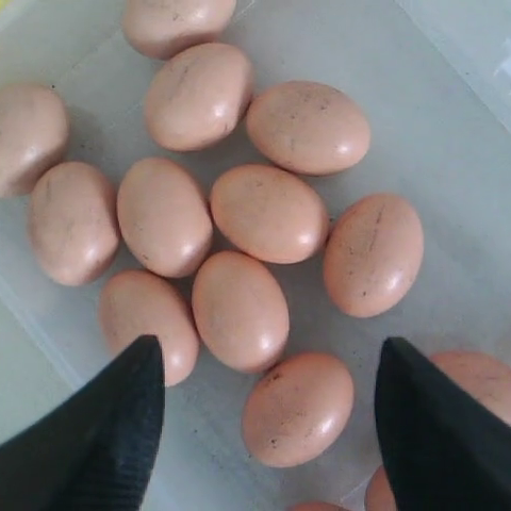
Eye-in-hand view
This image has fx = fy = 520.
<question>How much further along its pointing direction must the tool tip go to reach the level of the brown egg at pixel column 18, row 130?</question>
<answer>15.8 cm</answer>
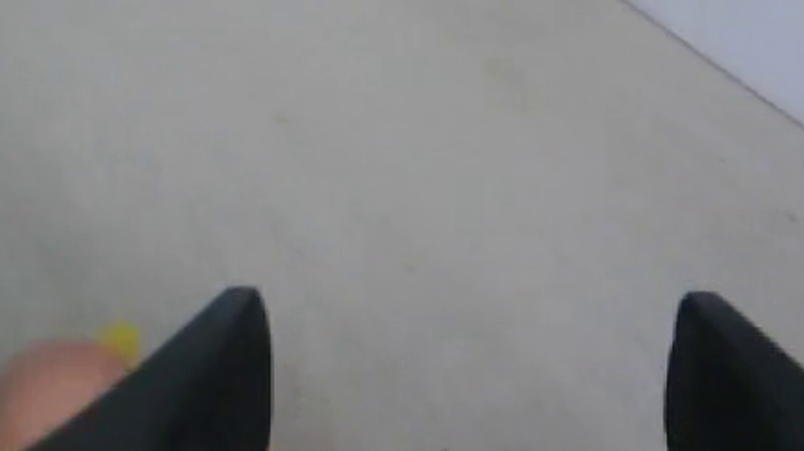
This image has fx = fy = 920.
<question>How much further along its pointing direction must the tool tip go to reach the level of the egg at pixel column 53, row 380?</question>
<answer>9.4 cm</answer>
